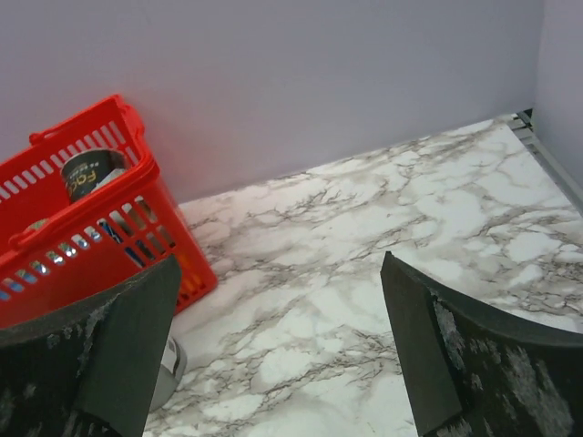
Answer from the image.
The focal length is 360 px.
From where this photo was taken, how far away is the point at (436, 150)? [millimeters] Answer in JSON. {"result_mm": 598}
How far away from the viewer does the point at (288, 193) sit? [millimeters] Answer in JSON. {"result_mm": 652}
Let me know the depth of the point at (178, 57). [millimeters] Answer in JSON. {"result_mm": 543}
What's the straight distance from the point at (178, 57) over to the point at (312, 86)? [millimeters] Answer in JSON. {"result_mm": 213}
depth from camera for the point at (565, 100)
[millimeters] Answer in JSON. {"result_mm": 491}
